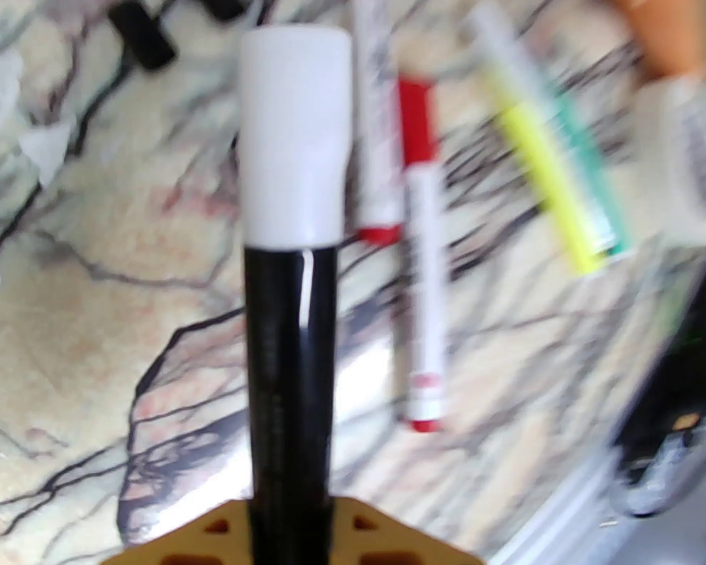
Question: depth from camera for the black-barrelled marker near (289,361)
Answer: About 68 millimeters

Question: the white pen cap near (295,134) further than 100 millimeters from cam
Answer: No

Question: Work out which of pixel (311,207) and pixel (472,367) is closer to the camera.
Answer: Pixel (311,207)

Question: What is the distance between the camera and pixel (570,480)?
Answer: About 247 millimeters

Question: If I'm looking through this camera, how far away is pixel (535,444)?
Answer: About 230 millimeters

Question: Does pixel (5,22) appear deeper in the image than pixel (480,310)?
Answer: No

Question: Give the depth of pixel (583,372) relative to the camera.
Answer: About 241 millimeters

